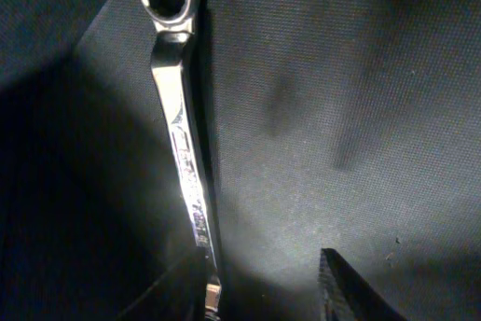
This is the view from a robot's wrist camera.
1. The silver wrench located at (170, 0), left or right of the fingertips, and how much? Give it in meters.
left by 0.03 meters
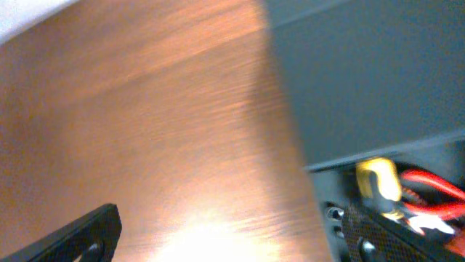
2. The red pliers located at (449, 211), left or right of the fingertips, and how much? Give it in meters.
right by 0.23 meters
